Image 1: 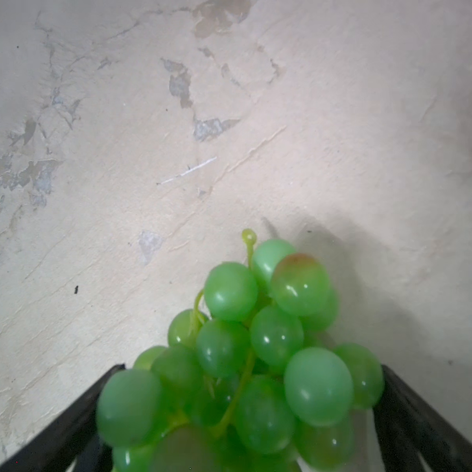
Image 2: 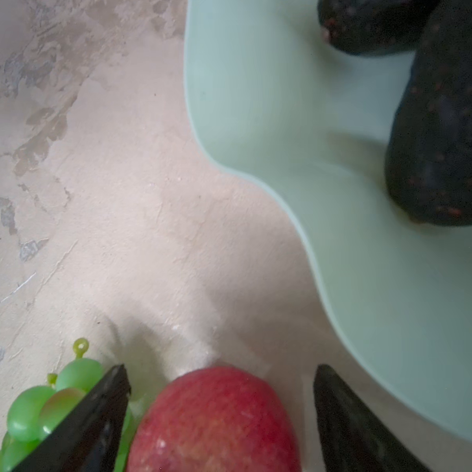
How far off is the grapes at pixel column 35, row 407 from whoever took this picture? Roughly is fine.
0.11 m
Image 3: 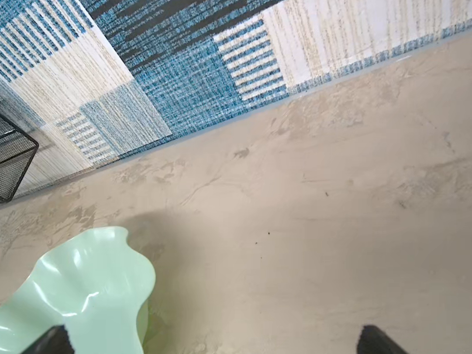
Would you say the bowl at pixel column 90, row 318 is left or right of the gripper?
left
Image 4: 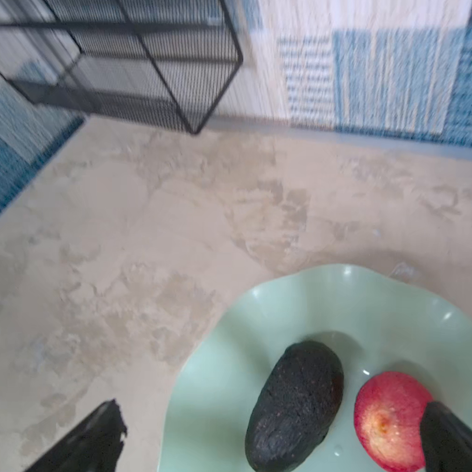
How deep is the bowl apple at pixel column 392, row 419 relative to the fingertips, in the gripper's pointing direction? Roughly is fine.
0.07 m
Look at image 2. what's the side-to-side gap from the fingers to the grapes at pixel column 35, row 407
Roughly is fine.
left: 0.07 m
